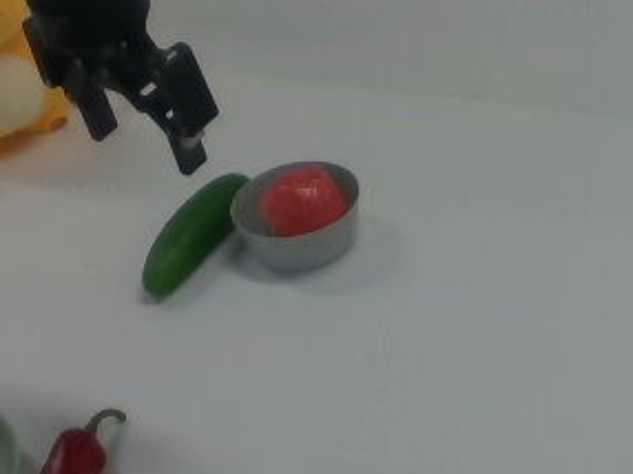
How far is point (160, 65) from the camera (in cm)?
86.0
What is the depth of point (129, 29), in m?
0.87
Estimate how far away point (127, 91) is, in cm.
89.4
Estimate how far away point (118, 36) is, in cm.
86.5
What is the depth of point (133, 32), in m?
0.87
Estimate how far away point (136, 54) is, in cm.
87.7
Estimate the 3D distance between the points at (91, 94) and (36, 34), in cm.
6.1
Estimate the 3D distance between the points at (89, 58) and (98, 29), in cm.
5.6
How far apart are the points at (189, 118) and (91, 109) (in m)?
0.12
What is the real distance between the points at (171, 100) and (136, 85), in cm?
3.7
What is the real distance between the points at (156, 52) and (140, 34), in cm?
1.6
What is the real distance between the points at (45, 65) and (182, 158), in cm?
12.6
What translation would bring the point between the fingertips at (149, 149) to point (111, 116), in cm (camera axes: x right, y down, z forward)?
-3.2, -2.5, 2.2
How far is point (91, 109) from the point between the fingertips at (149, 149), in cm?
5.1
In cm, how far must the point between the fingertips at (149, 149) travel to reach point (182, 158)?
5.3
